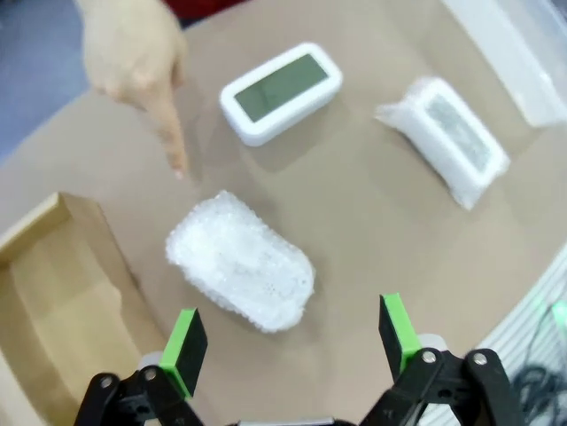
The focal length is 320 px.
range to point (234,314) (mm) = 362
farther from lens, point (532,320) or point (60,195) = point (532,320)
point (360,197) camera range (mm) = 387
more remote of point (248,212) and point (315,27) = point (315,27)
